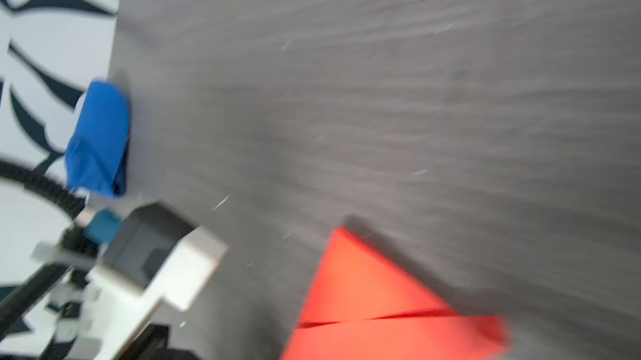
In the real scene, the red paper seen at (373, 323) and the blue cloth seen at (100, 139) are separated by 43.7 centimetres, point to point.
